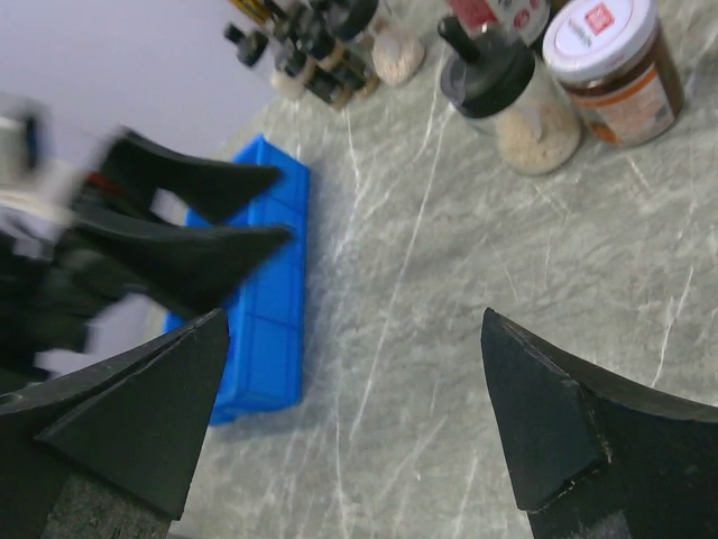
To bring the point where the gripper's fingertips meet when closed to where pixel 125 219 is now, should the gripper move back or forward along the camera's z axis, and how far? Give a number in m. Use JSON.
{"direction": "forward", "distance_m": 0.096}

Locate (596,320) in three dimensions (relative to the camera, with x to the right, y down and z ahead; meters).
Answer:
(0.155, 0.036, 0.297)

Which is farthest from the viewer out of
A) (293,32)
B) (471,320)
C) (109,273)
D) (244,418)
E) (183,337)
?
(293,32)

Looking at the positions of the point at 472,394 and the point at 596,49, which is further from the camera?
the point at 472,394

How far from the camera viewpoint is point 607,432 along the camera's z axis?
70 millimetres

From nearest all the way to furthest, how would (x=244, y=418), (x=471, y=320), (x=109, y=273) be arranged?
(x=109, y=273), (x=471, y=320), (x=244, y=418)

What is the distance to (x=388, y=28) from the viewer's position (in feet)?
1.62

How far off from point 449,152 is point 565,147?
131mm

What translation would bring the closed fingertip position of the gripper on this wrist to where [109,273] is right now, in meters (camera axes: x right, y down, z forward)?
(-0.163, -0.015, 0.136)

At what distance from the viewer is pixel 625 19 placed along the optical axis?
248 millimetres

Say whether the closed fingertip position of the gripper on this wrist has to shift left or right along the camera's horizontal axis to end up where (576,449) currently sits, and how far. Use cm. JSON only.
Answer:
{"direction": "right", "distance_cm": 4.4}

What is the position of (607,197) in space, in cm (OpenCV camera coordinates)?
(17.6, -5.2, 32.1)

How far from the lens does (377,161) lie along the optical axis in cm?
52.8

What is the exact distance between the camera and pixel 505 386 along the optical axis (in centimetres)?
12.2

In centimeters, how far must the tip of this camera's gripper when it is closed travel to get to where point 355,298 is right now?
32.6

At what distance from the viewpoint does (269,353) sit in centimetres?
46.5

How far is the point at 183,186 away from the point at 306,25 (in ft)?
1.09

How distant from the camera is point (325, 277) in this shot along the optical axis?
1.715 ft

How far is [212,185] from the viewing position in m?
0.34

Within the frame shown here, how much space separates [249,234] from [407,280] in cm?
19.9

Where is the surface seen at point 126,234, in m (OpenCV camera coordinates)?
(-0.131, -0.018, 0.237)

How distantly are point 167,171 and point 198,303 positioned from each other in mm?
115

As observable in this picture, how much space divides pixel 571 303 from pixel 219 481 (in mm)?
461

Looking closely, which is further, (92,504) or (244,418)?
(244,418)

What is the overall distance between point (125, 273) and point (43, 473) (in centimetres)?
20.3

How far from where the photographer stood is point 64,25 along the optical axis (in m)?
0.70

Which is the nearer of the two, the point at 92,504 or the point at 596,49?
the point at 92,504
